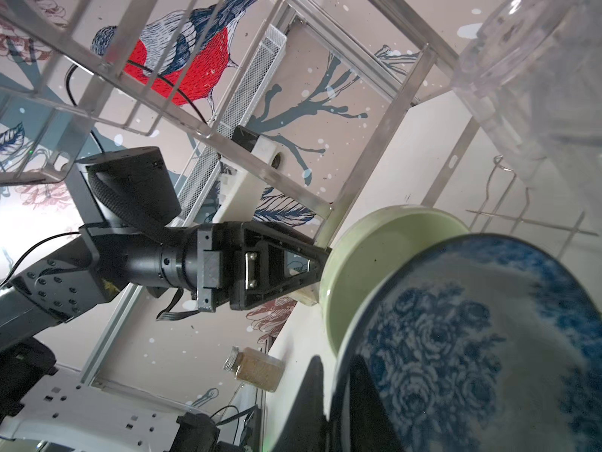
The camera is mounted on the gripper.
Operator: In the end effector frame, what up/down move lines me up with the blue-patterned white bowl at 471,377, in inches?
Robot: Down 1.4 in
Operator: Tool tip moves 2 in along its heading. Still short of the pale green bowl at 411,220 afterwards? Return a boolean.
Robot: True
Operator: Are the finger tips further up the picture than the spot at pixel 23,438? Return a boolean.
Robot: True
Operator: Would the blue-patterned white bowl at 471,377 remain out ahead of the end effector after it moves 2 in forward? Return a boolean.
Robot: False
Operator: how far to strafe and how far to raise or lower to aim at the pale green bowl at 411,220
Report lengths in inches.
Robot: Right 1.9 in, up 0.7 in
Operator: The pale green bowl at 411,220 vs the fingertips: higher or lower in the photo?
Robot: Higher
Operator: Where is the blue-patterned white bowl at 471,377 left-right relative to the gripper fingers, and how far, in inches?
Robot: Right 2.7 in
